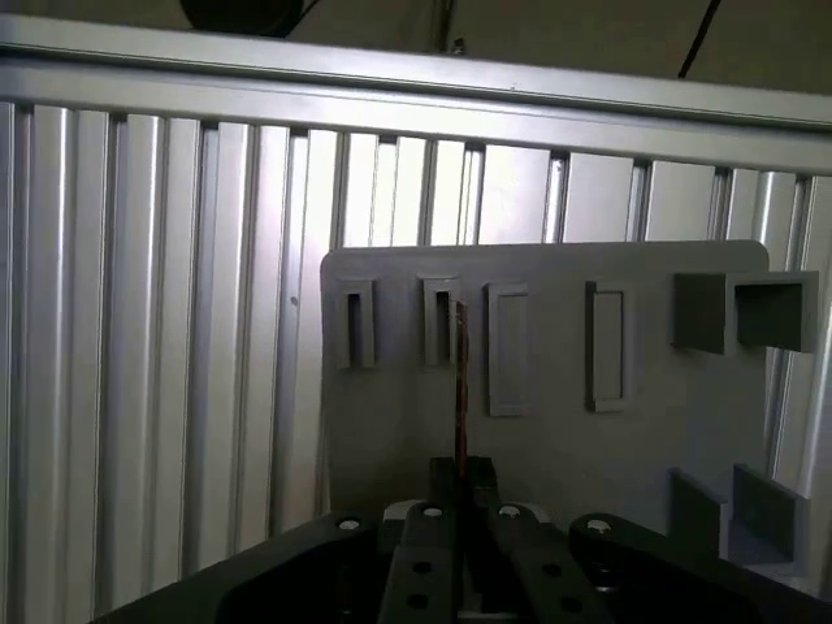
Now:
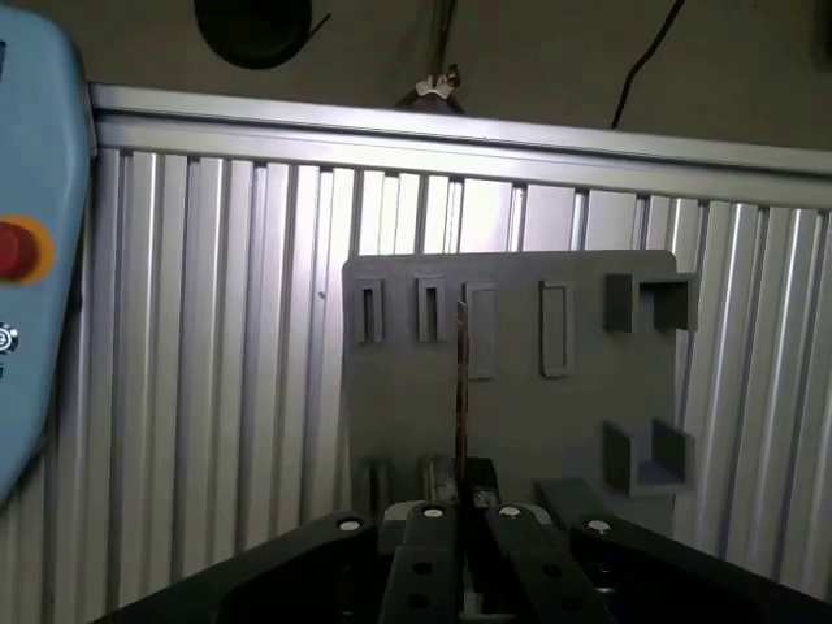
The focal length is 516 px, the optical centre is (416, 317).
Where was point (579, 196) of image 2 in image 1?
[637, 170]
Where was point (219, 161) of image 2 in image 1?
[153, 120]
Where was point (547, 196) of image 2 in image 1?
[596, 170]
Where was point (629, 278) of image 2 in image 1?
[722, 279]
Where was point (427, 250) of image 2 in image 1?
[435, 241]
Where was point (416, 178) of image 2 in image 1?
[421, 144]
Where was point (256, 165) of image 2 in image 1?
[205, 126]
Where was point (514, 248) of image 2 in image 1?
[551, 239]
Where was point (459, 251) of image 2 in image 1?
[478, 242]
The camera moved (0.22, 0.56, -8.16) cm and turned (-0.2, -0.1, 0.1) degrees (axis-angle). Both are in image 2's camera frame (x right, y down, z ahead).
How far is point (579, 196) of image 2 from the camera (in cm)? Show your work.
Match in image 1: (637, 170)
Lens distortion: small
Without the rotation = (637, 170) rotated by (0.2, 0.1, -0.1) degrees = (638, 168)
Shift in x = 638 - 579 = 59 px
Pixels from centre = 638 - 416 = 222 px
Depth = (focal length * move right - pixels from centre * move ahead) / shift = (516 * 0.22 - 222 * (-8.16)) / 59 = (113.52 - (-1811.52)) / 59 = 1925.04 / 59 = 32.6 cm
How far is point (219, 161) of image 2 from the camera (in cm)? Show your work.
Match in image 1: (153, 120)
Lens distortion: small
Without the rotation = (153, 120) rotated by (0.2, 0.1, -0.1) degrees = (153, 119)
Shift in x = 153 - 219 = -66 px
Pixels from centre = 153 - 416 = -263 px
Depth = (focal length * move right - pixels from centre * move ahead) / shift = (516 * 0.22 - (-263) * (-8.16)) / (-66) = (113.52 - 2146.08) / (-66) = -2032.56 / (-66) = 30.8 cm
